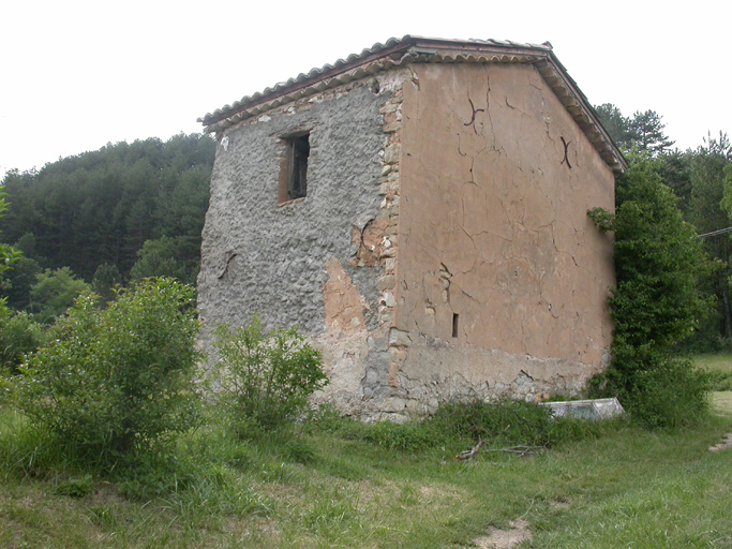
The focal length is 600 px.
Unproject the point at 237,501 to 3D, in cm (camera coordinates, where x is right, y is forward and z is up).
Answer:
(-88, 411, -155)

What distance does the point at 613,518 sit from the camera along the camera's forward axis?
4.59 metres

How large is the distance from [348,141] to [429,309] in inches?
105

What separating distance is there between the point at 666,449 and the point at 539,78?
6730mm

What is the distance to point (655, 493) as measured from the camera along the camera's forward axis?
5.24 metres

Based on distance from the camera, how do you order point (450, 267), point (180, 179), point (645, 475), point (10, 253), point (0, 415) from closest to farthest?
point (10, 253) → point (0, 415) → point (645, 475) → point (450, 267) → point (180, 179)

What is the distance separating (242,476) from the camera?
464 centimetres

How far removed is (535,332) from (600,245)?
3.78 metres

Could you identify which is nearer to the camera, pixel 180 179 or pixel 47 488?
pixel 47 488

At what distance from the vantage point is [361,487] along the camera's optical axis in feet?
17.0

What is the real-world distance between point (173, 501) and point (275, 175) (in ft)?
20.8

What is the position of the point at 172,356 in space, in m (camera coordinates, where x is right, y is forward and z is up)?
(-1.38, 4.25, -0.58)

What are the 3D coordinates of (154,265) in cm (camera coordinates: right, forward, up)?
(-1151, 3269, 50)

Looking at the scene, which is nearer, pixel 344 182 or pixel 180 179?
pixel 344 182

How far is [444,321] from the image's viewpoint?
26.5 ft

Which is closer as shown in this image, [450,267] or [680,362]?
[450,267]

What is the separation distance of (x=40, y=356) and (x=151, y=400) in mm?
797

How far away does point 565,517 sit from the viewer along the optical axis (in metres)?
4.97

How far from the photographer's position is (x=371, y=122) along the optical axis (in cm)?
824

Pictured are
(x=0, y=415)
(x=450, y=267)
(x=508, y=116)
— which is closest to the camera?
(x=0, y=415)

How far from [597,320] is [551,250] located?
7.30 feet

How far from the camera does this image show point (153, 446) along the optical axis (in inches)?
164

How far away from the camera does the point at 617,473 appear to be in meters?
6.59
